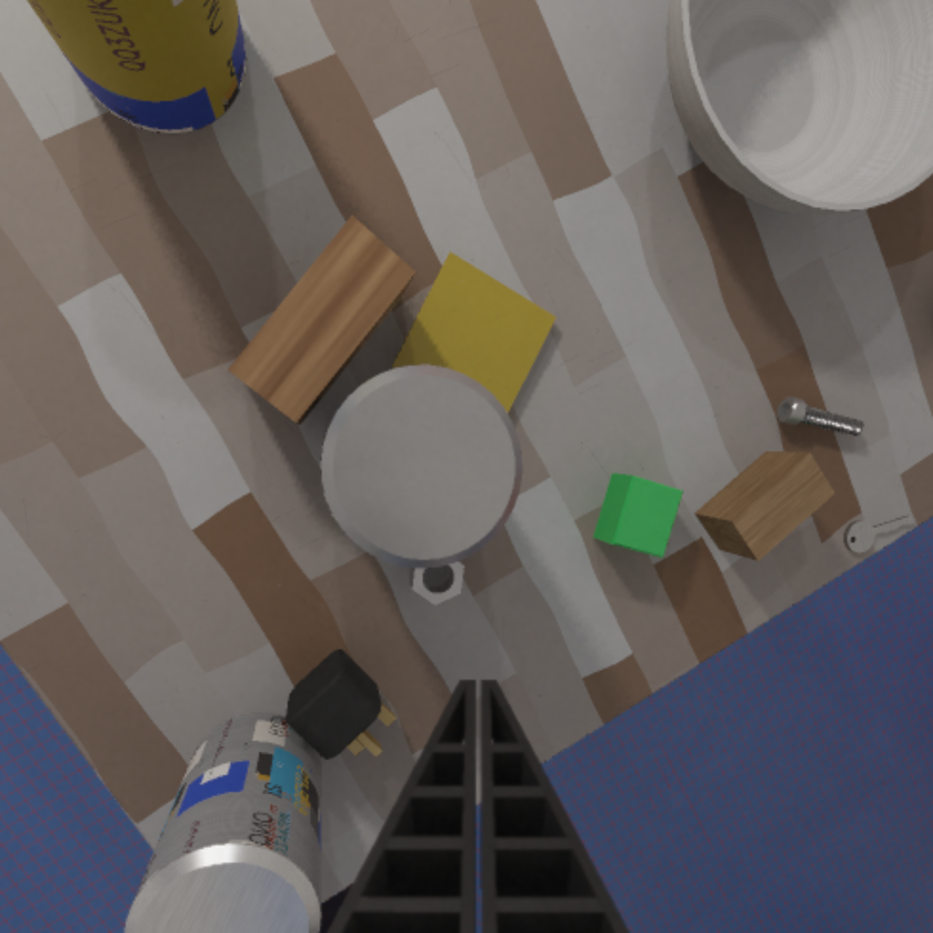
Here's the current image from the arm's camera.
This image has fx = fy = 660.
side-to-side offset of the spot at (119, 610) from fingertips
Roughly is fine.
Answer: Best guess: 18cm to the left.
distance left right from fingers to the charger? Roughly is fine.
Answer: It comes to 6cm to the left.
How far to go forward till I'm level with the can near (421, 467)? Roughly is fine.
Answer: Approx. 11cm.
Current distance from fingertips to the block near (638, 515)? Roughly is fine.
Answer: I estimate 23cm.
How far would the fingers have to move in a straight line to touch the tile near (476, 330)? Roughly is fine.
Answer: 24cm from the fingertips.
